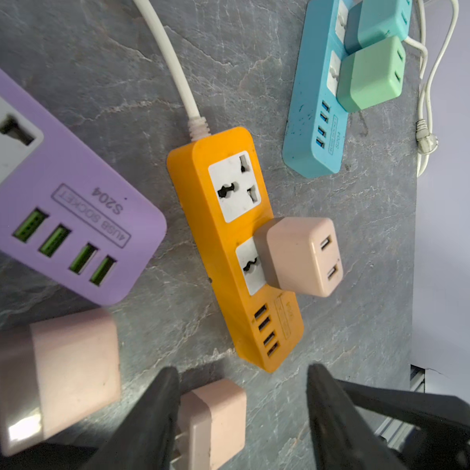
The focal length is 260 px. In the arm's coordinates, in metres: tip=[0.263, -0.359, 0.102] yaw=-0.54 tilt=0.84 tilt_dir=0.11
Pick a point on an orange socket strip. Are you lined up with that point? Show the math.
Orange socket strip: at (263, 315)
Where the gripper would land if lowered straight down: (138, 321)
Offset right in the picture ~ 0.074 m
Offset up in the picture ~ -0.005 m, after correcting for the viewing angle (in raw pixels, the point is above the landing spot)
Picture right, in the arm's axes = (cos(yaw), sin(yaw)) = (cos(-0.54), sin(-0.54)) = (0.858, -0.514)
Picture up, in the arm's axes = (-sin(yaw), cos(yaw)) = (0.514, 0.858)
Move = offset right * picture right + offset up * picture up = 0.074 * (0.858, -0.514) + (-0.005) * (0.514, 0.858) = (0.061, -0.042) m
Target = tip + move = (0.263, -0.359) + (0.061, -0.042) = (0.324, -0.401) m
Length of the move = sqrt(0.061**2 + (-0.042)**2) = 0.074 m
Lined up (within 0.02 m)? 0.074 >= 0.02, so no
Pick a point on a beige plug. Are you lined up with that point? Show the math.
Beige plug: at (297, 242)
Where the gripper would land if lowered straight down: (138, 321)
Offset right in the picture ~ 0.062 m
Offset up in the picture ~ 0.045 m
Picture right, in the arm's axes = (cos(yaw), sin(yaw)) = (cos(-0.54), sin(-0.54)) = (0.858, -0.514)
Picture up, in the arm's axes = (-sin(yaw), cos(yaw)) = (0.514, 0.858)
Move = offset right * picture right + offset up * picture up = 0.062 * (0.858, -0.514) + 0.045 * (0.514, 0.858) = (0.076, 0.007) m
Target = tip + move = (0.263, -0.359) + (0.076, 0.007) = (0.339, -0.352) m
Length of the move = sqrt(0.076**2 + 0.007**2) = 0.076 m
Lined up (within 0.02 m)? 0.076 >= 0.02, so no
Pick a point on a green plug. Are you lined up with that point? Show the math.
Green plug: at (370, 80)
Where the gripper would land if lowered straight down: (138, 321)
Offset right in the picture ~ 0.161 m
Offset up in the picture ~ 0.164 m
Picture right, in the arm's axes = (cos(yaw), sin(yaw)) = (cos(-0.54), sin(-0.54)) = (0.858, -0.514)
Picture up, in the arm's axes = (-sin(yaw), cos(yaw)) = (0.514, 0.858)
Move = offset right * picture right + offset up * picture up = 0.161 * (0.858, -0.514) + 0.164 * (0.514, 0.858) = (0.222, 0.058) m
Target = tip + move = (0.263, -0.359) + (0.222, 0.058) = (0.485, -0.301) m
Length of the move = sqrt(0.222**2 + 0.058**2) = 0.229 m
Lined up (within 0.02 m)? 0.229 >= 0.02, so no
